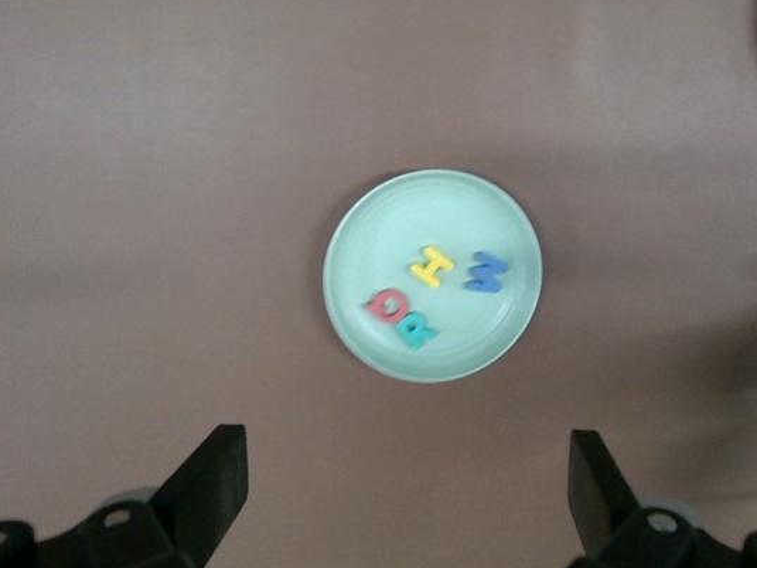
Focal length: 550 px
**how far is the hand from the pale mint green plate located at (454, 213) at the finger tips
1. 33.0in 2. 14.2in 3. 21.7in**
2.

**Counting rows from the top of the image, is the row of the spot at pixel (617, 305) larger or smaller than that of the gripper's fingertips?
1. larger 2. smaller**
2.

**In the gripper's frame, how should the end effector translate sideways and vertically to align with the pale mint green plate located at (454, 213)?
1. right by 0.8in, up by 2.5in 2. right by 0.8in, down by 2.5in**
1.

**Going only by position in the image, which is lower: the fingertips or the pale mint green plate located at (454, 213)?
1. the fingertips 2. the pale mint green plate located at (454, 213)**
1.

